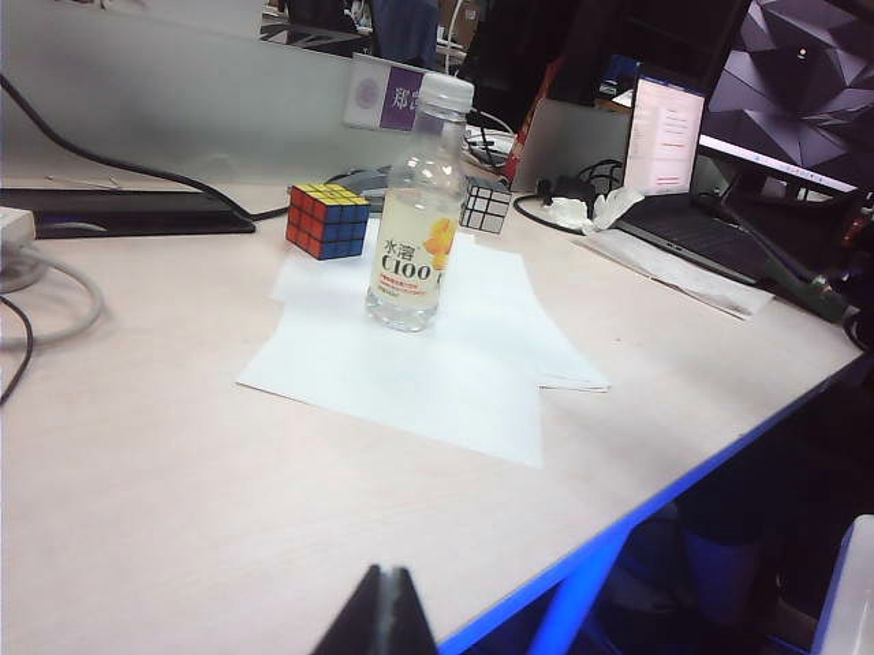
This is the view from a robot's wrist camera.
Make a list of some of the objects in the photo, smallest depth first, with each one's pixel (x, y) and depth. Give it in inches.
- white power adapter: [17, 225]; 16.8 in
- clear plastic bottle: [426, 184]; 18.6 in
- white paper sheet: [471, 380]; 19.1 in
- black keyboard: [58, 213]; 20.7 in
- colorful Rubik's cube: [328, 221]; 23.6 in
- colorful Rubik's cube: [486, 206]; 33.0 in
- white paper sheet: [743, 302]; 33.3 in
- crumpled white tissue: [609, 209]; 38.9 in
- crumpled white tissue: [568, 213]; 39.2 in
- black keyboard: [690, 232]; 42.7 in
- black laptop: [665, 122]; 43.5 in
- black computer monitor: [510, 55]; 46.2 in
- black computer monitor: [792, 100]; 51.5 in

